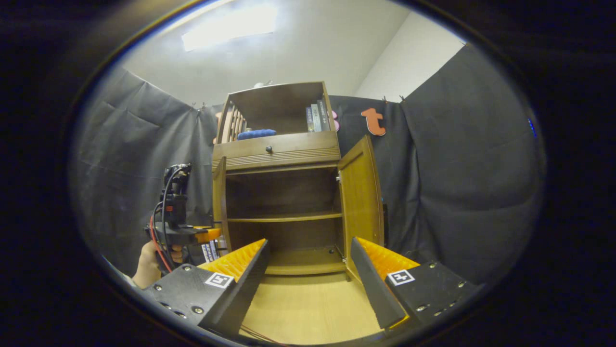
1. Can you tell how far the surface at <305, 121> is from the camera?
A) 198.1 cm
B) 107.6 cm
B)
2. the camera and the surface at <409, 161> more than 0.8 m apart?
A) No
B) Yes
B)
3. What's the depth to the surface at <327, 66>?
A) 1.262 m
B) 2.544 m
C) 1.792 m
C)
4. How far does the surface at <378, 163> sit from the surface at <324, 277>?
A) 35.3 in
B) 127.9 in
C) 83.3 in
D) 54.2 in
A)
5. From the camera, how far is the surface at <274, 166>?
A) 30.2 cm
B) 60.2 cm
B)
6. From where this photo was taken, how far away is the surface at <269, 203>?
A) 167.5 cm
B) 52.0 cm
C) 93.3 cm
C)
